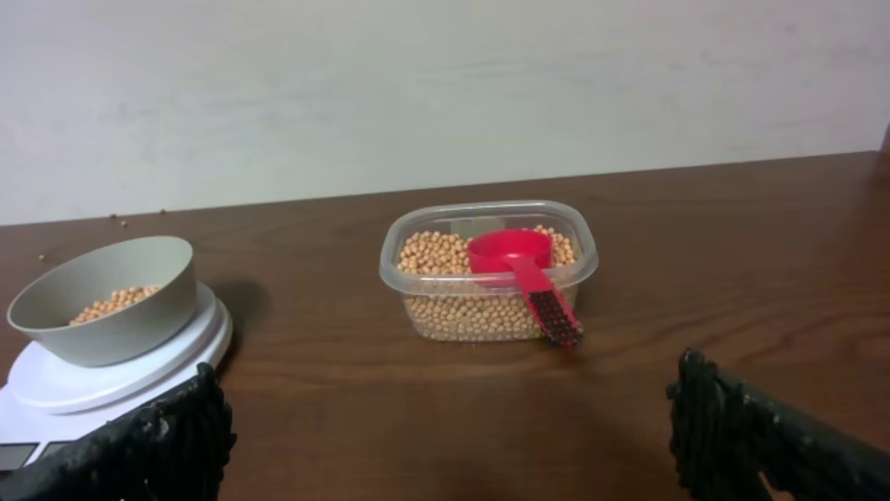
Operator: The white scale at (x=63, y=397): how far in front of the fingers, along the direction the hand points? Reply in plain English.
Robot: 15.7 cm ahead.
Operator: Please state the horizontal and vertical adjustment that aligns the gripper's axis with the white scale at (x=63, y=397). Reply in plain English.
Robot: Move the gripper 25.3 cm to the left and 14.4 cm down.
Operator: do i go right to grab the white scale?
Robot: no
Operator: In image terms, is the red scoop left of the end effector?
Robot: no
